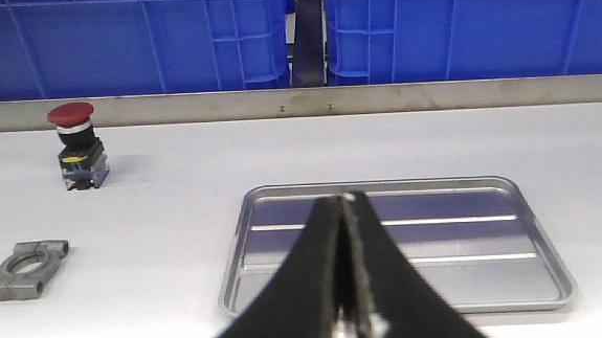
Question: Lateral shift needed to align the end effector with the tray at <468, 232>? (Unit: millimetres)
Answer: Roughly 102 mm to the right for the tray at <468, 232>.

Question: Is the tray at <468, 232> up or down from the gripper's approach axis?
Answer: In the gripper's frame, the vertical direction toward the tray at <468, 232> is down.

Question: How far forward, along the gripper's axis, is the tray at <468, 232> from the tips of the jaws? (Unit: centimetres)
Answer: The tray at <468, 232>: 24.2 cm.

